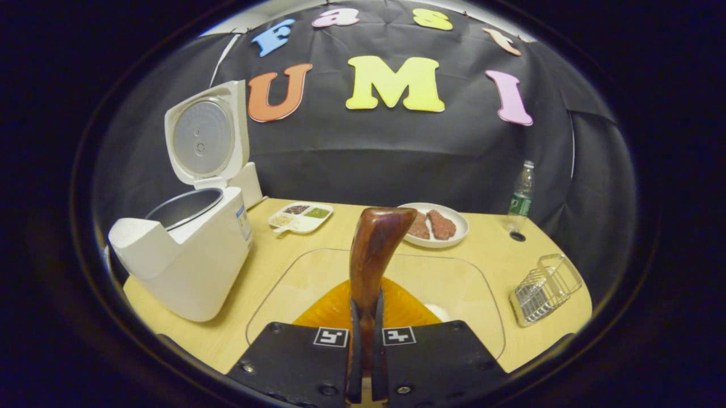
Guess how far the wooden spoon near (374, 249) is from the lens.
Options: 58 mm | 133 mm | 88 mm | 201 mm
88 mm
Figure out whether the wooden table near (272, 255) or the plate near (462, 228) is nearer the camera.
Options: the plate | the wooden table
the wooden table
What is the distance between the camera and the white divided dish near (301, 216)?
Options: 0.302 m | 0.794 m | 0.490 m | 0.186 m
0.490 m
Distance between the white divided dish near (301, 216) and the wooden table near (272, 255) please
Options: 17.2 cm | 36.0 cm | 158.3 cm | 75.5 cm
17.2 cm
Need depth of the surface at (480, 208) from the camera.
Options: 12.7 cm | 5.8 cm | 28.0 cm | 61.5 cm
61.5 cm
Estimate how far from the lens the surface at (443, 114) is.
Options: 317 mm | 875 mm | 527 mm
527 mm
